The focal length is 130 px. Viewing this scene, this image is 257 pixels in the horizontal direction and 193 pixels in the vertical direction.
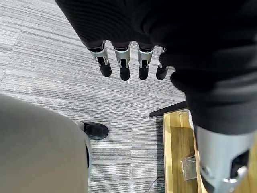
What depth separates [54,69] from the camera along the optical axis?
57.3 centimetres

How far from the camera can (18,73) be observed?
523 millimetres

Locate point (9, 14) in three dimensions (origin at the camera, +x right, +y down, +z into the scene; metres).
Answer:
(-0.552, -0.406, 0.556)

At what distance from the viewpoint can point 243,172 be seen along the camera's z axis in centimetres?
6.3

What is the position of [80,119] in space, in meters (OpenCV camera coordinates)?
(-0.226, 0.068, 0.560)

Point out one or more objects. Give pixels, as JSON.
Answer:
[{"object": "carpet", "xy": [48, 72]}]

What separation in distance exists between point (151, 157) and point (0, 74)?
754mm

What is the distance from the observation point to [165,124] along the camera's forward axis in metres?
0.599

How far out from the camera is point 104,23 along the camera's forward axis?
0.250ft

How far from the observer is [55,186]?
13.7 cm

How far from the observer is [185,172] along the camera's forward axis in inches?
22.19

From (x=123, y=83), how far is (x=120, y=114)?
170 mm

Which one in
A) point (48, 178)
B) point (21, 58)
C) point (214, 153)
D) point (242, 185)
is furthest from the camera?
point (21, 58)

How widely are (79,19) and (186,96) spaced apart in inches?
2.98

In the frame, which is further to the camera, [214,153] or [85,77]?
[85,77]

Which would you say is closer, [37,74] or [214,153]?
[214,153]

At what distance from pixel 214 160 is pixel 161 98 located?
69.6cm

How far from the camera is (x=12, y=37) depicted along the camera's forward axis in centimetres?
54.5
